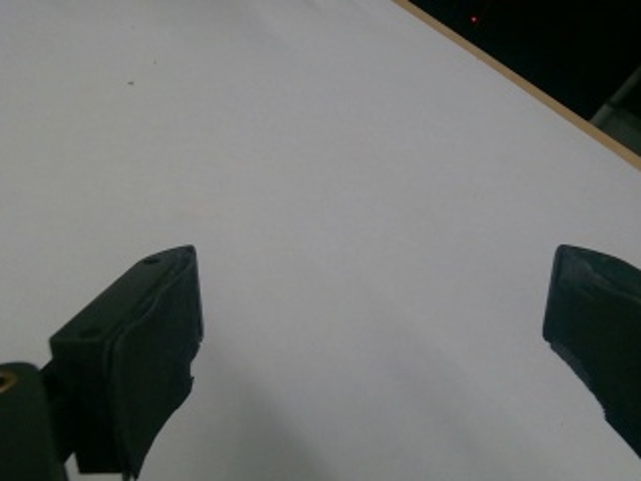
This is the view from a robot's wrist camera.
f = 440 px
Please compare the spot at (413, 151) and the spot at (531, 419) and say which is nearer to the camera.
spot at (531, 419)
The spot at (419, 125) and the spot at (417, 53): which is further from the camera?
spot at (417, 53)
Farther one, the spot at (475, 71) or the spot at (271, 35)?
spot at (475, 71)
Please determine how far apart the spot at (417, 53) and the spot at (419, 125) are. Measure in millimetres. Number only.
127
distance from camera to the spot at (65, 437)? Measure in millimetres. Number only.
63
